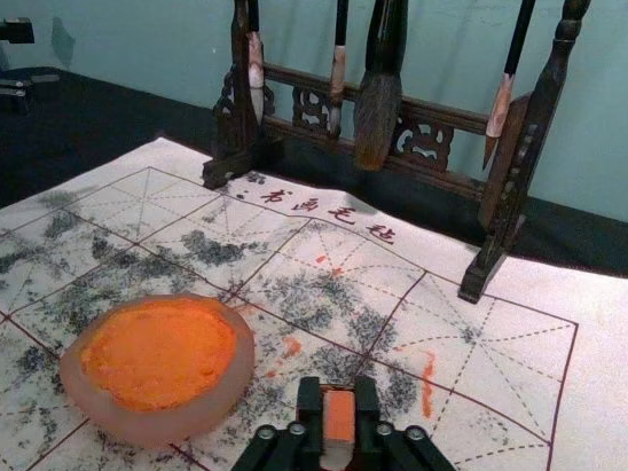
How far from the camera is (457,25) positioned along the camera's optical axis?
39.5 cm

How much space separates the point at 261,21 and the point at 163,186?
0.222 metres

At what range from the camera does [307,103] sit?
376 millimetres

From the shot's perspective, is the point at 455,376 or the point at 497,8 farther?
the point at 497,8

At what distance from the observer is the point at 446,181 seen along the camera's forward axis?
324 mm

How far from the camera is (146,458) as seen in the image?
0.210 metres

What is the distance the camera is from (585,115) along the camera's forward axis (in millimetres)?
370

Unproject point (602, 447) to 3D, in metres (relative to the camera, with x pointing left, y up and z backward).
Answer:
(-0.140, -0.103, -0.214)

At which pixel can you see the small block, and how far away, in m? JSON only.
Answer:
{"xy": [339, 417], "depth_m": 0.149}

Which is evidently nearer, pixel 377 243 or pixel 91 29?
pixel 377 243

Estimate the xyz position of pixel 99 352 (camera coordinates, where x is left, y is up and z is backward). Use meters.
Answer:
(0.116, -0.063, -0.241)

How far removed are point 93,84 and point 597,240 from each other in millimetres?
688

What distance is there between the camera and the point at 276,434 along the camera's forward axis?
0.139 m

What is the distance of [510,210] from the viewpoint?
0.297m

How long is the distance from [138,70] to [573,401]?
0.653 metres

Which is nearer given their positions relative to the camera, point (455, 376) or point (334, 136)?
point (455, 376)

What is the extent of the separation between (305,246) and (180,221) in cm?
11.3

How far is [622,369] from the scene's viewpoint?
9.85 inches
